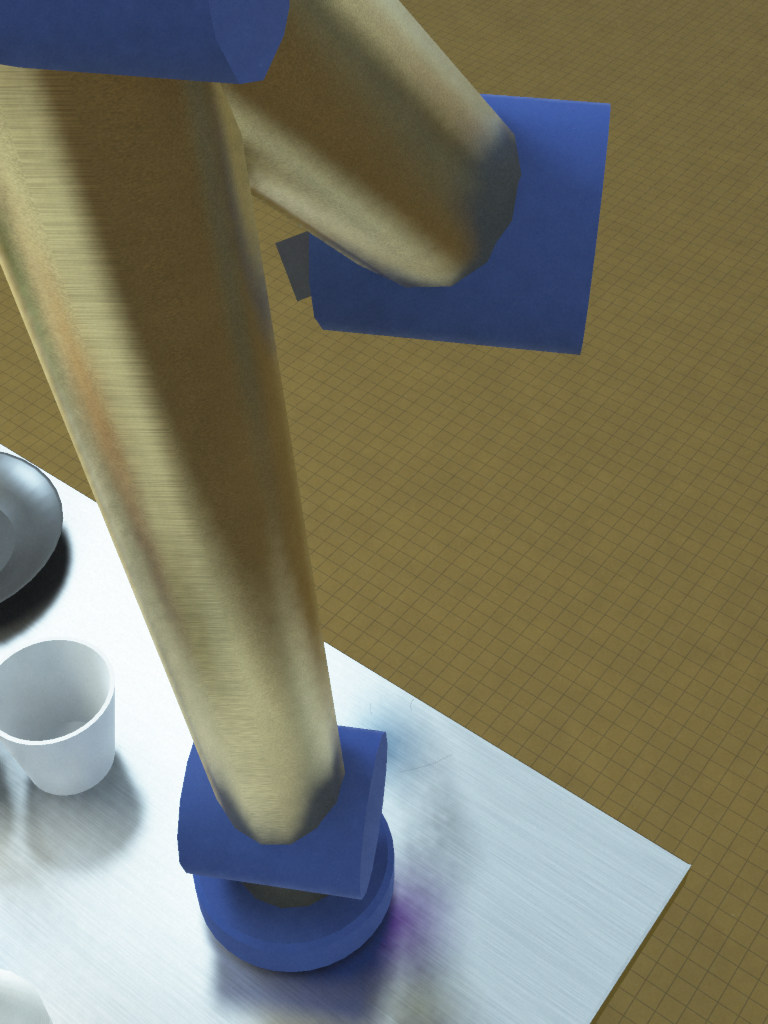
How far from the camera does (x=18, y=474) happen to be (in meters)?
1.072

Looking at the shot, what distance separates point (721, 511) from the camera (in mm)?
2208

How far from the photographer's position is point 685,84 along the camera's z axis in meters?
3.246

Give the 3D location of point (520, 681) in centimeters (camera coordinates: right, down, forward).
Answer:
(21.0, 26.1, 196.1)

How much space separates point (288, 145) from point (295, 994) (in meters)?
0.585

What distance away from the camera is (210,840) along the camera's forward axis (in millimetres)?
724

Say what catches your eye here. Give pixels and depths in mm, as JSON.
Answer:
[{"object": "cup", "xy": [56, 706], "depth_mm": 905}]

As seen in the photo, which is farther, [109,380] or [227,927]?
[227,927]

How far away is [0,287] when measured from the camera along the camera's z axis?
2.668m

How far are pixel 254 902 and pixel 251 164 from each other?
0.545 meters

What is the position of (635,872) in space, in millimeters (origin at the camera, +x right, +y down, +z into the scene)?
(166, 237, 837)

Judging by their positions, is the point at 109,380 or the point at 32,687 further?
the point at 32,687

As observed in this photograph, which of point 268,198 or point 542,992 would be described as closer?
point 268,198

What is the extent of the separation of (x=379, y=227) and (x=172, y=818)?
56.0 centimetres

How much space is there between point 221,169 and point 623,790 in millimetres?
1619

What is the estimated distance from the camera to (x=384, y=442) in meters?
2.334

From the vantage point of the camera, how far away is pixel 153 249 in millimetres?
334

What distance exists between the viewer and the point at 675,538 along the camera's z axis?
216.5 centimetres
